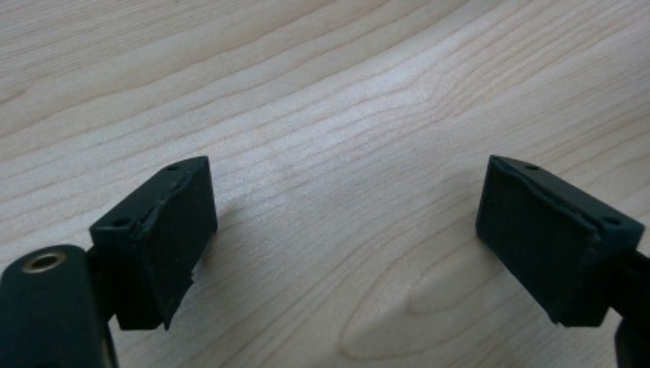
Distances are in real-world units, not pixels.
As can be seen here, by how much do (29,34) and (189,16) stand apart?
0.204 feet

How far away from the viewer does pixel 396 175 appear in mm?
109

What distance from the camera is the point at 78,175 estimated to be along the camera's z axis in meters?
0.107

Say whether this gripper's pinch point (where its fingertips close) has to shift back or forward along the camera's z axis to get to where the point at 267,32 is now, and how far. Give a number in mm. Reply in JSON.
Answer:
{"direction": "forward", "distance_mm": 23}

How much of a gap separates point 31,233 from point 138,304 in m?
0.062

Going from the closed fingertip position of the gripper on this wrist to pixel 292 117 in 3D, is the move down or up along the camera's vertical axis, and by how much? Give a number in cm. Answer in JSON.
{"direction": "up", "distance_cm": 2.6}

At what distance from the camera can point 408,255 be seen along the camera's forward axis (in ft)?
0.322

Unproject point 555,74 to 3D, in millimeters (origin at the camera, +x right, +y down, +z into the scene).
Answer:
(89, -43, 128)

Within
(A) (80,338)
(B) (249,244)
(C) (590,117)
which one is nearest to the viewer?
(A) (80,338)

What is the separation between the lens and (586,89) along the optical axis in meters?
0.125

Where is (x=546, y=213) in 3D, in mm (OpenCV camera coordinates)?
(47, 6, 70)

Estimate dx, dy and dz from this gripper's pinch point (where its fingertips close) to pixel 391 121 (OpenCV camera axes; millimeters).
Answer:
(14, -24, 6)

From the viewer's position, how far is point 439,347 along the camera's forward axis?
88mm

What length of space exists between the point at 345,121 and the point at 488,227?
57mm

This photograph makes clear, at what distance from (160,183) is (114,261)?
0.80 inches

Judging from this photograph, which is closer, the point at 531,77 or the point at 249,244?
the point at 249,244

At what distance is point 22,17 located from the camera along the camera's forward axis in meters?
0.135

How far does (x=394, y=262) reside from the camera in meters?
0.097

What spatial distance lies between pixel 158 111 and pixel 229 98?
25 mm

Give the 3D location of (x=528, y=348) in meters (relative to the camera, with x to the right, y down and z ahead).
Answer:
(0.054, 0.044, 0.088)

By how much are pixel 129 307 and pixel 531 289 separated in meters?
0.086

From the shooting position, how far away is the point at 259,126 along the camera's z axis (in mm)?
116

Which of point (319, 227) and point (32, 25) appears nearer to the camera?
point (319, 227)

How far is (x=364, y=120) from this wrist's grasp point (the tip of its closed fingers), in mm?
26

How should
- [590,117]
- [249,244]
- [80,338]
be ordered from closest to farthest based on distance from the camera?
[80,338] < [249,244] < [590,117]

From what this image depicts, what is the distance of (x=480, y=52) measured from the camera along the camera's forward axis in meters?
0.132

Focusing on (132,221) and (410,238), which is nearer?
(132,221)
